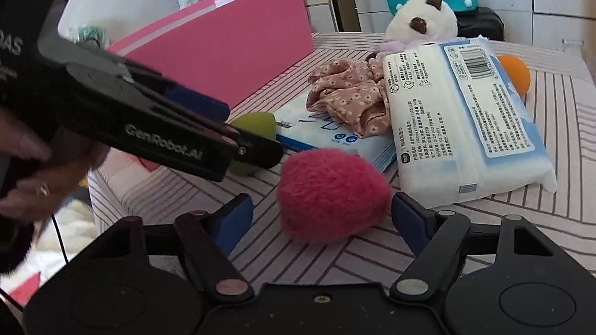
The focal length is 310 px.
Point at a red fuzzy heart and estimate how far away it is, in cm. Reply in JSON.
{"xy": [332, 195], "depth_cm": 14.3}
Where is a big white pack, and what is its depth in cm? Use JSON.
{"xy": [461, 125], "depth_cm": 17.4}
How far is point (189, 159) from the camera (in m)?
0.12
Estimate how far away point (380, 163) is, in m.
0.20
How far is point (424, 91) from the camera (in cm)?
19.8
